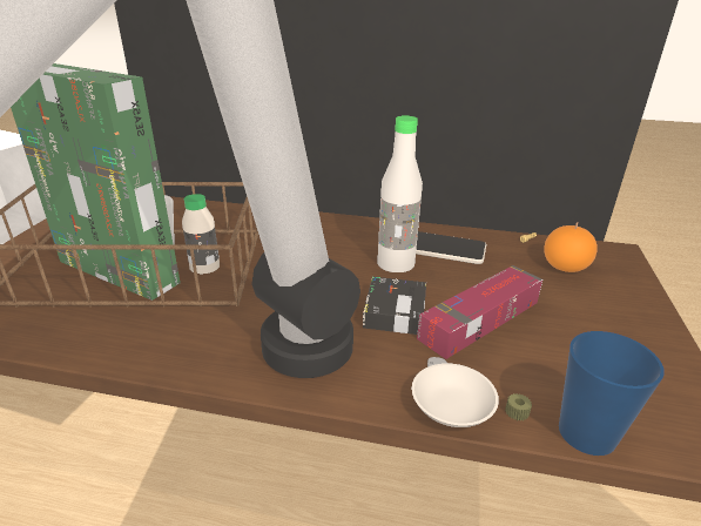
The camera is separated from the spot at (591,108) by 98.7 cm.
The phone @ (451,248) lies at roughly 84.7 cm from the camera.
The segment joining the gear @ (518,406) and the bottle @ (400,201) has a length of 32.9 cm.
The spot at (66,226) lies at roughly 74.3 cm from the camera.
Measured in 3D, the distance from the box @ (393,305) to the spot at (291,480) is 86.0 cm.
